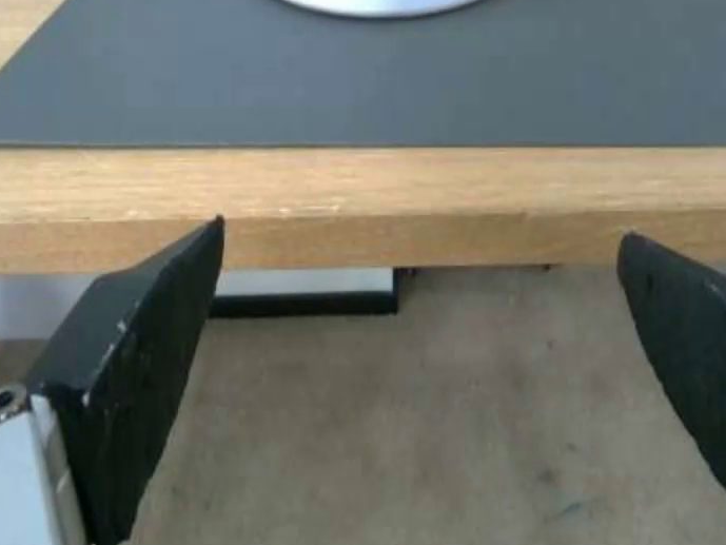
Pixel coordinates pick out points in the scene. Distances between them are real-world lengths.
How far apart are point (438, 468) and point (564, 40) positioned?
2.731 ft

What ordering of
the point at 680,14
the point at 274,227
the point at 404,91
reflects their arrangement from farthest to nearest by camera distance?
the point at 680,14 > the point at 404,91 > the point at 274,227

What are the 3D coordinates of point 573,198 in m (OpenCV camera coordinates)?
(0.084, -0.022, 0.200)

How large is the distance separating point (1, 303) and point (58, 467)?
139.4cm

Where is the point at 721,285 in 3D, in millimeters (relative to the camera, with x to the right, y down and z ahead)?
(67, 2, 93)

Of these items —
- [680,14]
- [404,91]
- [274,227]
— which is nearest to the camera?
[274,227]

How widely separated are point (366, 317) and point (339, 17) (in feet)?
3.142

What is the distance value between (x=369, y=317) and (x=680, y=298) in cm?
113.4

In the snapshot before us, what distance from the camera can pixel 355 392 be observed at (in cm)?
111.8

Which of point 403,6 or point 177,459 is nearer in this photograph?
point 403,6

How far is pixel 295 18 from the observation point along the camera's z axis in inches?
11.63

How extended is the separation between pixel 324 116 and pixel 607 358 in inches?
42.68

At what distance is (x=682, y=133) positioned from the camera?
22.2 cm

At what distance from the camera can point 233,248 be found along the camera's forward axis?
20.6 cm

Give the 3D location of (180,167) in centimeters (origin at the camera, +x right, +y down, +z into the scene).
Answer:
(-7.7, -3.3, 21.8)

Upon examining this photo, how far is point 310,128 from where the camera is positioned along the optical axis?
230 millimetres

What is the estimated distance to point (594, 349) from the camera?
45.37 inches

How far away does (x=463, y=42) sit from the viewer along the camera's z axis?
274 mm

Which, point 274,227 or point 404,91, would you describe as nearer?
point 274,227

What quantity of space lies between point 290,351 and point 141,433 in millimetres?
1106

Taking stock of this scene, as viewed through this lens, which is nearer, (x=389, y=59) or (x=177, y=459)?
(x=389, y=59)

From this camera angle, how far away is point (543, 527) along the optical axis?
0.936m

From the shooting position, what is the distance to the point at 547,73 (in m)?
0.253
